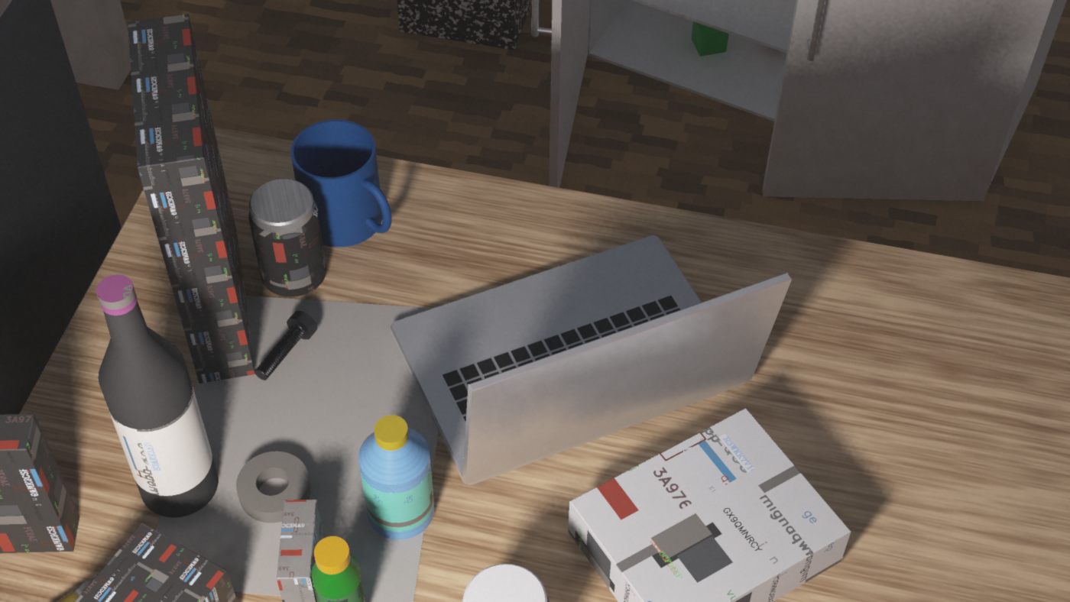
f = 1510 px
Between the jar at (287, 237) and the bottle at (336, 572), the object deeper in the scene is the jar.
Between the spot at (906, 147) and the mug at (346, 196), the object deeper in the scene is the spot at (906, 147).
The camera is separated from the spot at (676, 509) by 1.40 meters.
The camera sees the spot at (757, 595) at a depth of 1.37 meters.
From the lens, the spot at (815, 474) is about 1.49 meters away.
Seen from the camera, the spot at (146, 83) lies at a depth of 1.37 meters.
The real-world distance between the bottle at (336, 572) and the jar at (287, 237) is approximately 0.40 meters.
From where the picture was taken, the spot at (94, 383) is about 1.55 meters away.
